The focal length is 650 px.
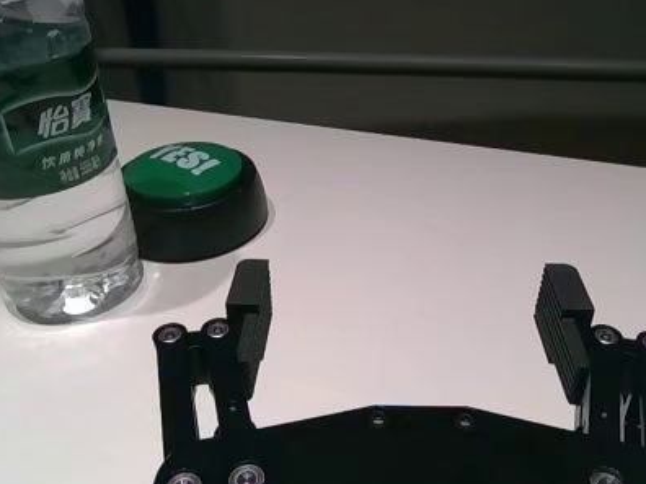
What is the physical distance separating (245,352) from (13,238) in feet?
0.570

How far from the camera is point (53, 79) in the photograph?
250 mm

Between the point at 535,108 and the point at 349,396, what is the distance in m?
0.755

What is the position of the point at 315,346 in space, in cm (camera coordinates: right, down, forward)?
(-0.3, 4.6, 29.2)

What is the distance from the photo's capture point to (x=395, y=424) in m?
0.114

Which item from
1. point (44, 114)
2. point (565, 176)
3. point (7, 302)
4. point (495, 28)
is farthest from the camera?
point (495, 28)

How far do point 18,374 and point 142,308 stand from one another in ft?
0.193

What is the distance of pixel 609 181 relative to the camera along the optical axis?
40.0cm

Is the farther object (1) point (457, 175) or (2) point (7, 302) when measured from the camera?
(1) point (457, 175)

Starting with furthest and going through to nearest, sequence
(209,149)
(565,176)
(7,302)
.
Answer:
1. (565,176)
2. (209,149)
3. (7,302)

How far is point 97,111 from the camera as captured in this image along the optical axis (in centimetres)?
27.3

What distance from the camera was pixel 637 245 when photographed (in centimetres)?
34.3

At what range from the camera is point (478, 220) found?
36.9 cm

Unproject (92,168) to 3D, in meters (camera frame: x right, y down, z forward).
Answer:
(-0.097, -0.031, 0.277)

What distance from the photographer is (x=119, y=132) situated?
1.605ft

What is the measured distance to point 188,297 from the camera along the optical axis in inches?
12.73

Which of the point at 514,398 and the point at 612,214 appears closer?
the point at 514,398

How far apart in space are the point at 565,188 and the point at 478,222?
0.235 feet

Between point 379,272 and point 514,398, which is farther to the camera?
point 379,272

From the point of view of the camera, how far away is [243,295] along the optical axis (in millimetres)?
164

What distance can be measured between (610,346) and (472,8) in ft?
2.610

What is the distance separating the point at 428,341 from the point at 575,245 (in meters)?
0.114

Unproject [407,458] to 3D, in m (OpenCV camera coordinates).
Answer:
(0.014, 0.036, 0.108)
